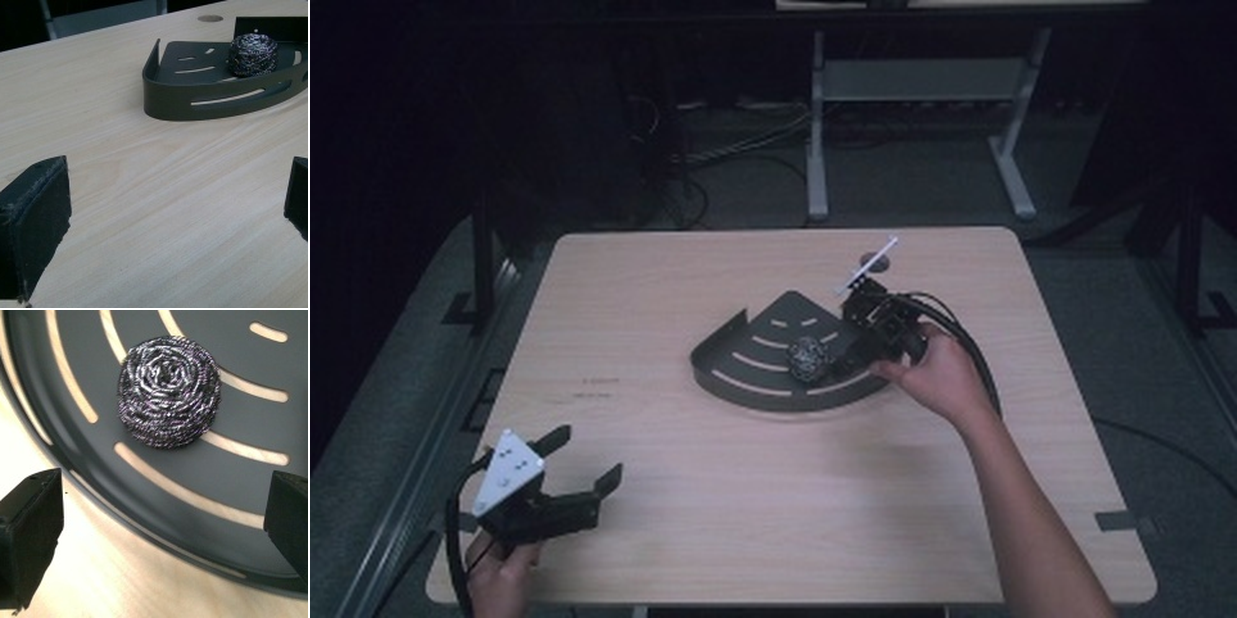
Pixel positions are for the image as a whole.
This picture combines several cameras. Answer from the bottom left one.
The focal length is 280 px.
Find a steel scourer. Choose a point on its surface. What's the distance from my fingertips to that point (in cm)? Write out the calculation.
Where the fingertips would meet: pixel (158, 485), depth ≈ 11.2 cm
Steel scourer: pixel (170, 390), depth ≈ 14.5 cm
Ahead = object depth - fingertip depth = 14.5 - 11.2 = 3.3 cm
Right of the fingertips ≈ 0.9 cm
Down from the fingertips ≈ -4.7 cm
Total distance = sqrt(ahead^2 + right^2 + down^2) = sqrt(3.3^2 + 0.9^2 + (-4.7)^2) = 5.8 cm
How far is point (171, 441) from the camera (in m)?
0.155
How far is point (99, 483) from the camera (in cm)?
18.0
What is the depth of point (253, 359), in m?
0.179
